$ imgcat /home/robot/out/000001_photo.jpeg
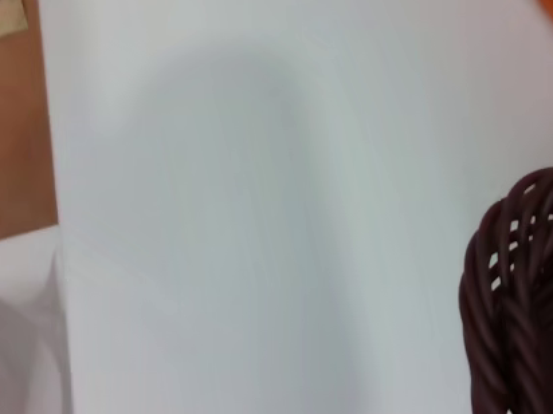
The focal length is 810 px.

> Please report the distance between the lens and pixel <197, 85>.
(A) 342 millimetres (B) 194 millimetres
(A)
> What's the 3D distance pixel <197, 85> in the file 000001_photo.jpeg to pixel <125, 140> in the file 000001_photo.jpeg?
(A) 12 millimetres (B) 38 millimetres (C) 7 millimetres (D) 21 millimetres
(B)
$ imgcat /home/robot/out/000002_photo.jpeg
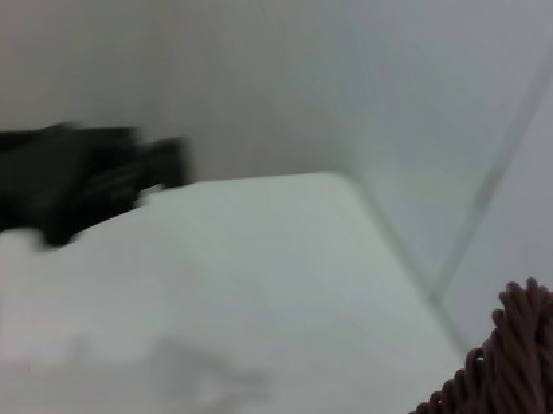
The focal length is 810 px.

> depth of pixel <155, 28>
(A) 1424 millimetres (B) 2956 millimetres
(A)
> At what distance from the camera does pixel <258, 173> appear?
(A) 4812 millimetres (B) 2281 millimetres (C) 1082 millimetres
(C)
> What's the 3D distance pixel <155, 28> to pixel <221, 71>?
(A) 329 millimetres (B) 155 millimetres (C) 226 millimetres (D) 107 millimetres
(A)
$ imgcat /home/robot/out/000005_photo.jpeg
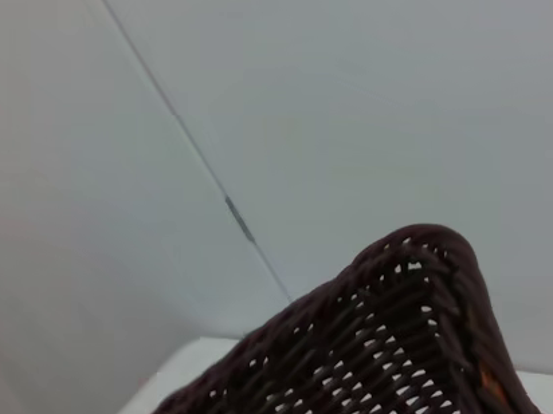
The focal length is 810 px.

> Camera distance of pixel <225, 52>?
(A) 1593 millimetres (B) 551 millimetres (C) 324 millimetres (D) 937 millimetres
(B)
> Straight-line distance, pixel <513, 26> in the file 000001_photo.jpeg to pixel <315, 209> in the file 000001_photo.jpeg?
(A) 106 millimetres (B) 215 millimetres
(A)
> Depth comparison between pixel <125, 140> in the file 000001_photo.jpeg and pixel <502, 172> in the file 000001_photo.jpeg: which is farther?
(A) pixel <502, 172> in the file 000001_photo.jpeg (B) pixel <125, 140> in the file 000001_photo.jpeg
(B)
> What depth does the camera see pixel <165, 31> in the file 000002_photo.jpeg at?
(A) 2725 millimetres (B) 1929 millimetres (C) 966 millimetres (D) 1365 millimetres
(D)
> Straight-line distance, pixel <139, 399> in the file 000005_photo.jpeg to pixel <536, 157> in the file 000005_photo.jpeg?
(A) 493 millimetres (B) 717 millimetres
(A)
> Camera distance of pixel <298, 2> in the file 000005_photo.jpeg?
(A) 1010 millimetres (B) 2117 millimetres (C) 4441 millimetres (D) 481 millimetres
(D)
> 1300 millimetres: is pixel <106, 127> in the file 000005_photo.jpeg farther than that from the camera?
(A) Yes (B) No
(B)
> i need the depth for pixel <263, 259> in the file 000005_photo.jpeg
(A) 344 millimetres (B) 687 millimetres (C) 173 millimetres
(B)
